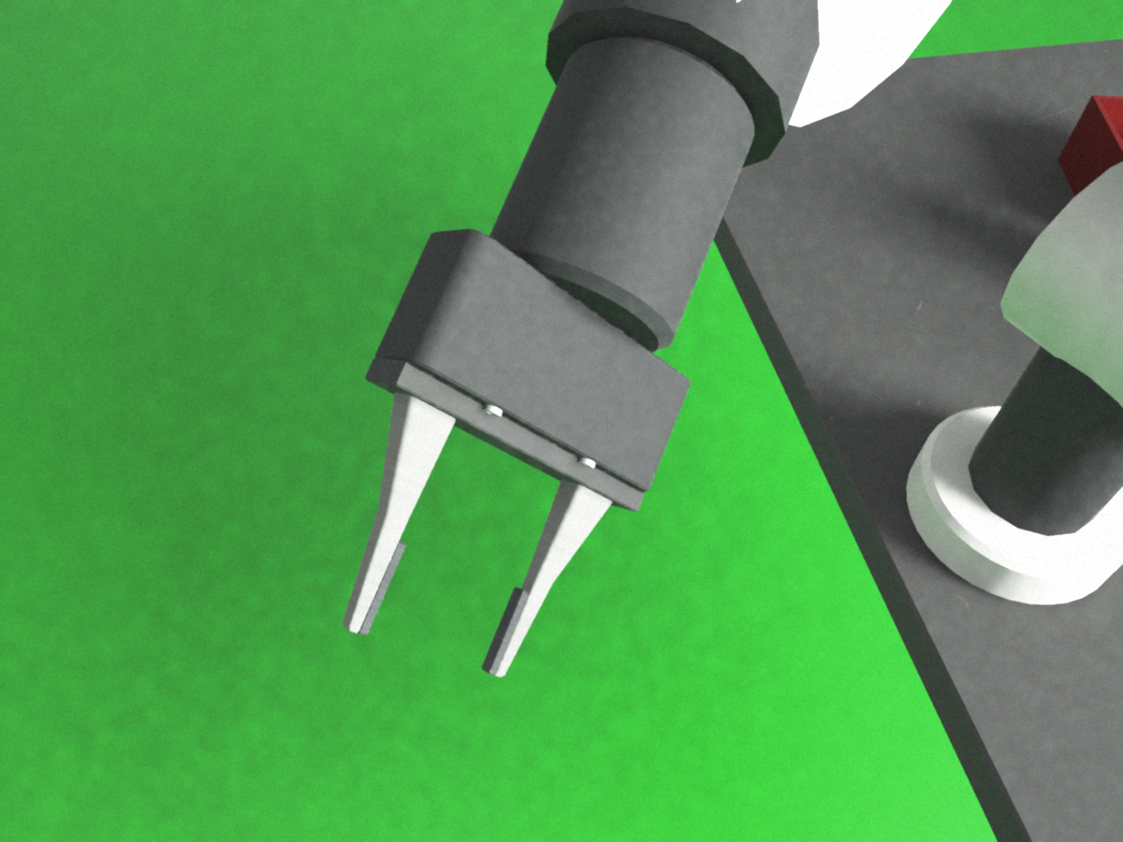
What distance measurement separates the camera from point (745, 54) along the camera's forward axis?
220mm

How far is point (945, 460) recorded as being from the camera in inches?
20.59

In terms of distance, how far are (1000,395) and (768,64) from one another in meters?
0.453

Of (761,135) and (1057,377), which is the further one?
(1057,377)

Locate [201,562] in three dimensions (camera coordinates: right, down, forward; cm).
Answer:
(-62.6, 24.7, 156.4)

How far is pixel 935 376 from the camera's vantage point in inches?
24.06

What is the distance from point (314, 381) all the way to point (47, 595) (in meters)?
0.610

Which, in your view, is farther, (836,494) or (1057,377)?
(836,494)

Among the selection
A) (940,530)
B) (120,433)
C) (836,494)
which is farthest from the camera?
(120,433)

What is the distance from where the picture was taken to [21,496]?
5.380 feet

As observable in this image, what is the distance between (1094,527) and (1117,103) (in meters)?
0.417

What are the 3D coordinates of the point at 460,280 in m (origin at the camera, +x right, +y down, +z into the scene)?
(-0.023, -0.032, 0.204)

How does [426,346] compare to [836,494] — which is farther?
[836,494]

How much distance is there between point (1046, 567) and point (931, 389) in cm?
15.9

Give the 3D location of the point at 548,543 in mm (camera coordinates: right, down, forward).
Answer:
(-3, 33, 242)

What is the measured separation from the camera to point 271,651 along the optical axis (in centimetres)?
146.5

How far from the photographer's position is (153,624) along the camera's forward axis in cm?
149.0

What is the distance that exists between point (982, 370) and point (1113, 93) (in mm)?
419

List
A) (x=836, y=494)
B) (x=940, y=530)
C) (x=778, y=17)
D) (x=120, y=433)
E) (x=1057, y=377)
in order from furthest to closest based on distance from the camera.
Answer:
(x=120, y=433), (x=836, y=494), (x=940, y=530), (x=1057, y=377), (x=778, y=17)

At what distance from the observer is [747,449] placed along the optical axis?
1.747 m

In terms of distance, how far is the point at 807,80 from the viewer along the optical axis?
0.840 ft

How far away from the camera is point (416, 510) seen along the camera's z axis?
64.63 inches

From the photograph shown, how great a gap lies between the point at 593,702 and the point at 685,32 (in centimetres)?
132.2
